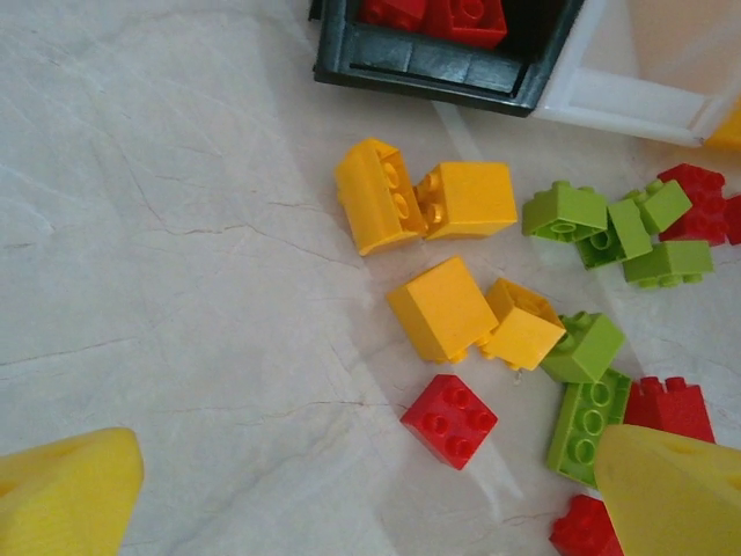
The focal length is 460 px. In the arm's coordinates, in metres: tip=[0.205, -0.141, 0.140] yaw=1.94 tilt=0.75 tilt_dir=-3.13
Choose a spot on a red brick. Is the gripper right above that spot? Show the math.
Red brick: pixel (453, 419)
Going straight down, the gripper lands at: (283, 417)
Error right in the picture ≈ 0.075 m
Error up in the picture ≈ -0.002 m
Picture right, in the arm's axes = (cos(yaw), sin(yaw)) = (cos(1.94), sin(1.94)) = (-0.361, 0.933)
Picture up, in the arm's axes = (-sin(yaw), cos(yaw)) = (-0.933, -0.361)
Move = error right × picture right + error up × picture up = 0.075 × (-0.361, 0.933) + (-0.002) × (-0.933, -0.361) = (-0.025, 0.071) m
Goal = tip + move = (0.205, -0.141) + (-0.025, 0.071) = (0.180, -0.070) m
Length of the move = √((-0.025)² + 0.071²) = 0.075 m
Lined up (within 0.02 m)? 0.075 ≥ 0.02, so no
